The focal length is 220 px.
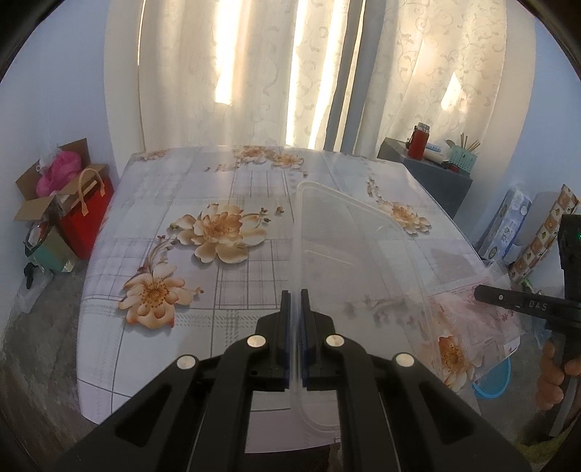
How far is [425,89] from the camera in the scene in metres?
0.859

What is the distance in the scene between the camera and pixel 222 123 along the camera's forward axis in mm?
973

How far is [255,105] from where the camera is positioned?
89.9 centimetres

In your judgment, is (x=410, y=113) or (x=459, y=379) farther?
(x=410, y=113)

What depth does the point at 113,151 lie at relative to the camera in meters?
0.732

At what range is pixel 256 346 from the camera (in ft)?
0.246

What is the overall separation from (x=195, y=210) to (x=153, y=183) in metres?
0.148

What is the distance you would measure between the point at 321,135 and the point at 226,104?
51.4cm

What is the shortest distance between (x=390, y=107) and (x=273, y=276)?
1.131 m

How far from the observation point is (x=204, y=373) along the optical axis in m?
0.065

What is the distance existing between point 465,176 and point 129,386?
4.808 ft

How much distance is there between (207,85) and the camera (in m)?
0.822

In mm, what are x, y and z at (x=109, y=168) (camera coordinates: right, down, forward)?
(-890, -373, 778)

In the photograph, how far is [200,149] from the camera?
1.635ft

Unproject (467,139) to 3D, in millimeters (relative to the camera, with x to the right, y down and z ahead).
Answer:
(994, -590, 858)

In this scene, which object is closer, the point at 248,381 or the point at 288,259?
the point at 248,381

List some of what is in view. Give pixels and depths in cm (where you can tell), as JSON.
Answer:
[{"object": "table", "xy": [203, 174], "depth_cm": 39.9}, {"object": "clear plastic container", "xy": [358, 246]}]

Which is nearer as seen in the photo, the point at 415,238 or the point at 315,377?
the point at 315,377
